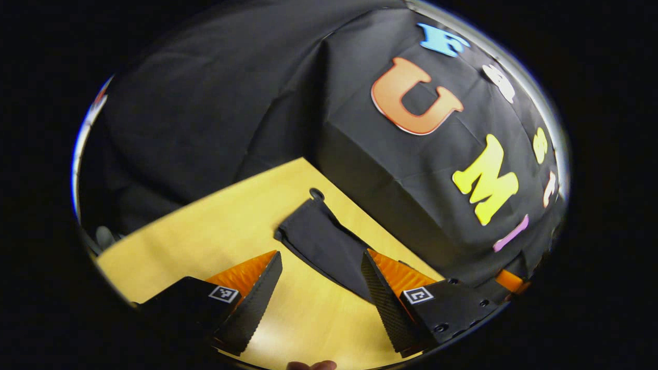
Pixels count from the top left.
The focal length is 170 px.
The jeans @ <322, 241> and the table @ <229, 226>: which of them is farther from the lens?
the jeans
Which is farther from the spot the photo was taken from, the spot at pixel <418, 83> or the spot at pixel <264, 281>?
the spot at pixel <418, 83>
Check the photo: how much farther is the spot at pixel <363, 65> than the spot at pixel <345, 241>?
5.8 cm
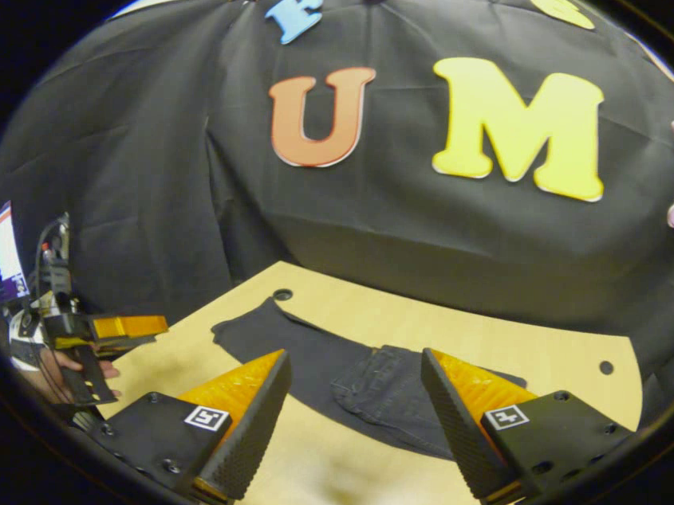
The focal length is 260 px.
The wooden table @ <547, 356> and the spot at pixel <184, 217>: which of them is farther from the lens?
the spot at pixel <184, 217>
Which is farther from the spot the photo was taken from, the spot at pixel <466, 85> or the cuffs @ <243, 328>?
the cuffs @ <243, 328>
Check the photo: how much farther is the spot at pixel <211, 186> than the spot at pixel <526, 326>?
18.9 cm
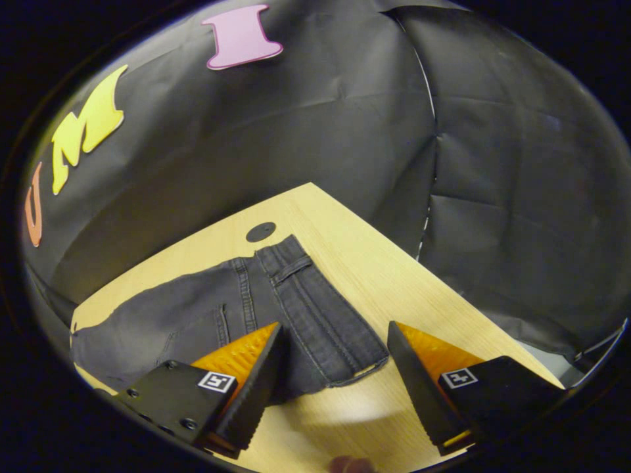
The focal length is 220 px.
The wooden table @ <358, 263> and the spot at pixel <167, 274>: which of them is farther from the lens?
the spot at pixel <167, 274>
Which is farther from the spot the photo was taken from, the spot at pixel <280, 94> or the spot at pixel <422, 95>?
the spot at pixel <422, 95>
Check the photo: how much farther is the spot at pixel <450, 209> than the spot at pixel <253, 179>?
15.0 cm
